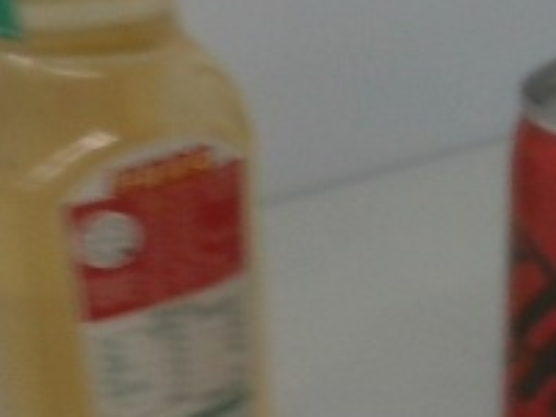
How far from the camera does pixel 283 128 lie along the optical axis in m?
0.53

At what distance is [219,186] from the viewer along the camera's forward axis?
27.7cm

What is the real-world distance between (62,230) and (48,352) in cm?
3.0

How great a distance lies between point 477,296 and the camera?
458 millimetres

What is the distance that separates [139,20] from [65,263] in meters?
0.05

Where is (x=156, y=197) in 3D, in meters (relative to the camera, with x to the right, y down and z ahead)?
(-0.025, -0.002, 0.269)

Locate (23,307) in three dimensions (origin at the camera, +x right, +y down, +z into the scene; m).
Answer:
(-0.054, 0.021, 0.275)

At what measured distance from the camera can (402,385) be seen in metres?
0.41

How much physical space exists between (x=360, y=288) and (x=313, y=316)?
0.085ft

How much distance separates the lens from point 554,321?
21.3cm

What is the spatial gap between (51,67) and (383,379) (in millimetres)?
191

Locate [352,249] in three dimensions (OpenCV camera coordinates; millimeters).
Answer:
(30, 17, 499)

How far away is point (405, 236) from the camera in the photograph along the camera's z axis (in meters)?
0.51

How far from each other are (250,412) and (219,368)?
0.02 m

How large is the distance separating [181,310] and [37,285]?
3.1 cm

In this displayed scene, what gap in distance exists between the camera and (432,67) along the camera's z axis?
553 mm

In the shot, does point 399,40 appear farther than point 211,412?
Yes

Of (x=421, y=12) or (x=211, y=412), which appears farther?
(x=421, y=12)

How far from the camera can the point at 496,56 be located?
1.859 feet

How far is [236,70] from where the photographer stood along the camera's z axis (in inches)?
20.20
